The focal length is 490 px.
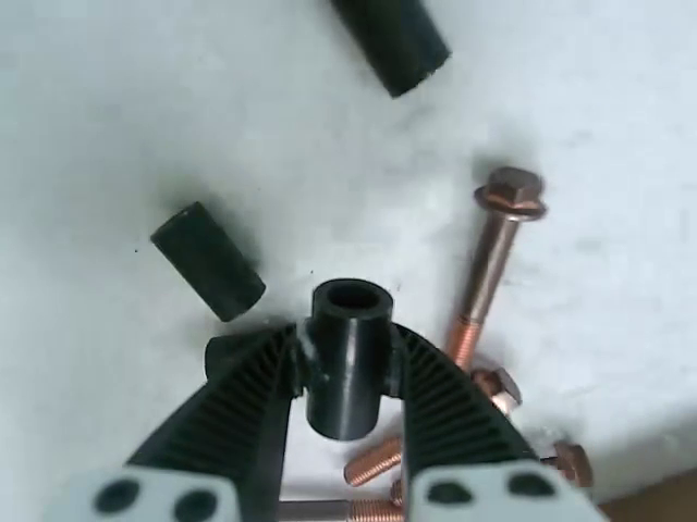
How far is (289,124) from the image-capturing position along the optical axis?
13.7 cm

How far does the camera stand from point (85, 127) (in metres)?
0.138

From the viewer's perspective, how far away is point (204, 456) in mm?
86

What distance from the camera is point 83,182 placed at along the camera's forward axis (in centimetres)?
14.6

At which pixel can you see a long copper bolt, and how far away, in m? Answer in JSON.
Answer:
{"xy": [490, 262], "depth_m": 0.146}

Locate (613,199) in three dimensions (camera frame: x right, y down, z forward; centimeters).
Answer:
(7.4, -1.8, 14.3)

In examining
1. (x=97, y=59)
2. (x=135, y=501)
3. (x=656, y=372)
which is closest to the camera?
(x=135, y=501)

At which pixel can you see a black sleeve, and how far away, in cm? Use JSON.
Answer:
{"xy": [349, 381], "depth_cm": 11.9}

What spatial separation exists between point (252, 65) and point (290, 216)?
4.4cm

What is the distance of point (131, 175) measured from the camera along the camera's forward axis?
145 millimetres

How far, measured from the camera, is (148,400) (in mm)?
185

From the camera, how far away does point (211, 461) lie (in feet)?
0.277

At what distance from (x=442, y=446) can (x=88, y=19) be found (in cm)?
13.2

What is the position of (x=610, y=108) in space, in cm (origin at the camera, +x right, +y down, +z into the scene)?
(6.7, -4.1, 13.1)

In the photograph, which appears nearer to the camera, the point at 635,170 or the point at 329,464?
the point at 635,170

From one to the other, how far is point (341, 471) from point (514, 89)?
0.155 m

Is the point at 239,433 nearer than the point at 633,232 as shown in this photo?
Yes

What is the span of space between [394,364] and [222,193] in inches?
2.86

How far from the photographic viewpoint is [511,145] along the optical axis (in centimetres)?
13.8
